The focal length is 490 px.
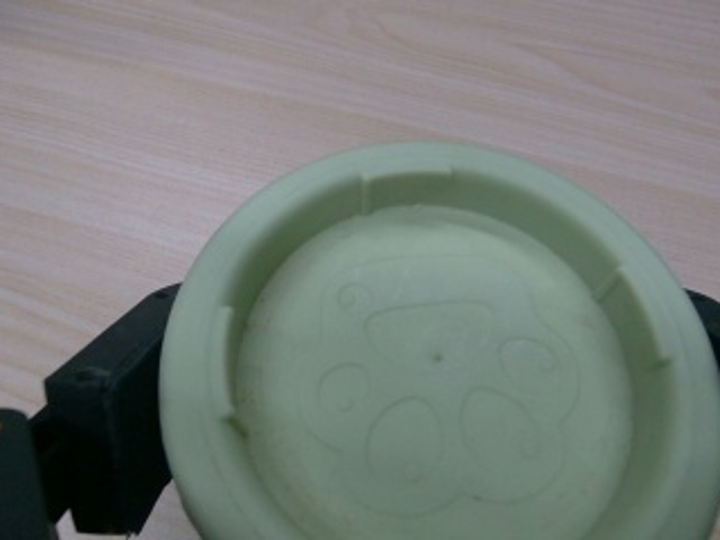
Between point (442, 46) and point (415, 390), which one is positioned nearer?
point (415, 390)

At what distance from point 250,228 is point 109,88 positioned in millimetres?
172

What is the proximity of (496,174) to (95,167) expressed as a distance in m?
0.16

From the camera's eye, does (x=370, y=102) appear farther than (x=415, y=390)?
Yes

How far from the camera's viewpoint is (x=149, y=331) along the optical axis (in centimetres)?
7.0

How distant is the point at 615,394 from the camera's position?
0.07 m

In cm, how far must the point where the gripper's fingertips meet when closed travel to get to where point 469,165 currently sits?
4.1

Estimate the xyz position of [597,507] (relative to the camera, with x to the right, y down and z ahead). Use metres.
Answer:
(0.030, 0.030, 0.061)

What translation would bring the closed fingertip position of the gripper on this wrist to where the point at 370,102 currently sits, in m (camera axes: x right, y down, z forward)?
(-0.009, -0.076, 0.091)

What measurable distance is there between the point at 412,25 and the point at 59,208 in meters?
0.17

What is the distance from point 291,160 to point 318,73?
5.2 centimetres

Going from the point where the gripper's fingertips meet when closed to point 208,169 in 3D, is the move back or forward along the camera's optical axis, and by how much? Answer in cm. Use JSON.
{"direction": "forward", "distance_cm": 7.1}

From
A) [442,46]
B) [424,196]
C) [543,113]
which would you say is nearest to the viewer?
[424,196]

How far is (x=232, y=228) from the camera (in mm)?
73

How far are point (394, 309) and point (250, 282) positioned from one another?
0.02 m

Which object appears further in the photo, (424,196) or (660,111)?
(660,111)

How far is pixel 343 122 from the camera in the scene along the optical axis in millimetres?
197

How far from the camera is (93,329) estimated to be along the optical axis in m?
0.15

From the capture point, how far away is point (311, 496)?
6.2cm

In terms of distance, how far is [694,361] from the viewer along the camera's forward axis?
0.06 meters

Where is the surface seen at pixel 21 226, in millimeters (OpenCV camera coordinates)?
(-114, -15, 168)

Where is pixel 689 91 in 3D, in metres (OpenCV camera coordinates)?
(0.147, -0.080, 0.211)

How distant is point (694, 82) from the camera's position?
0.702ft

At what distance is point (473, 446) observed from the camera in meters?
0.07

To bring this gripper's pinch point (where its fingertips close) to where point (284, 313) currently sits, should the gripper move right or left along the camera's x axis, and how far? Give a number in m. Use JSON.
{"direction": "left", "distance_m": 0.024}

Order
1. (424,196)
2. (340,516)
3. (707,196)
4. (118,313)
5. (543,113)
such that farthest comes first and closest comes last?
(543,113), (707,196), (118,313), (424,196), (340,516)

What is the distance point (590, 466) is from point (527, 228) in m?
0.04
